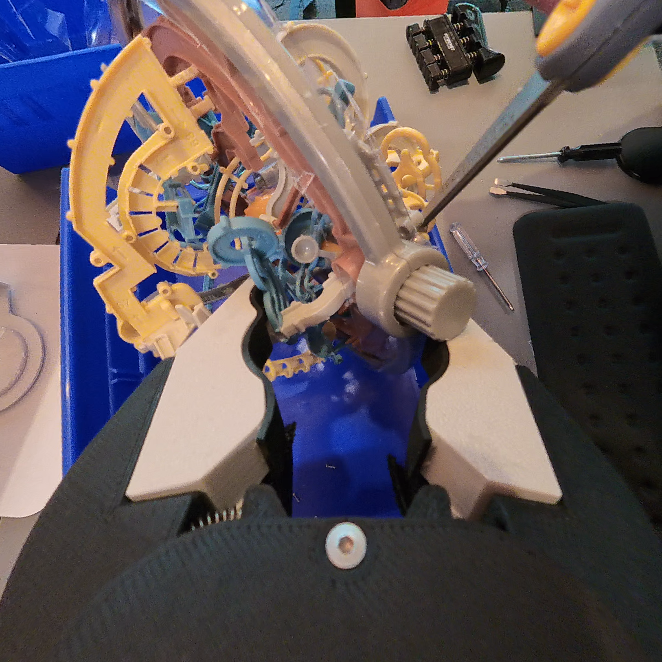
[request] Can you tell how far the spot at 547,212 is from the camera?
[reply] 26.6 cm
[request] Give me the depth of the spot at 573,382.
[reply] 23.3 cm
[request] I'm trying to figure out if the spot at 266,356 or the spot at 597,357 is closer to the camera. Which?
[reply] the spot at 266,356
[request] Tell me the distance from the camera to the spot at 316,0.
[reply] 170.8 cm
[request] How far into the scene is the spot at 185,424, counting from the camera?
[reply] 7.5 cm
